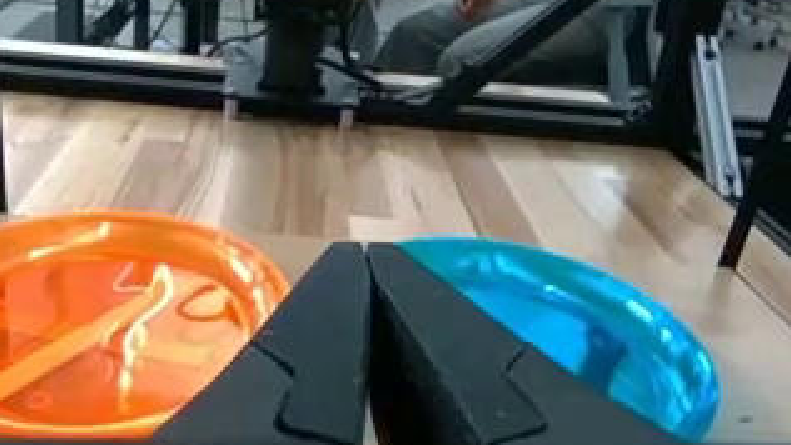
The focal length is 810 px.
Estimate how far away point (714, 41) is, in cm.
74.0
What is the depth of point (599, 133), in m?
0.780
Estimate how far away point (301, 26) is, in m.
0.743
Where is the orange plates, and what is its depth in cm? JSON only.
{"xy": [88, 318], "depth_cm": 34.4}
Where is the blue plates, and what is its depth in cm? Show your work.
Position in the image: (571, 326)
Endpoints: (464, 237), (719, 407)
Size in pixels = sqrt((719 - 464)^2 + (407 - 237)^2) = 306 px
True size: about 13.7 cm
Depth = focal length * true size / size in pixels = 810 * 13.7 / 306 = 36.3 cm
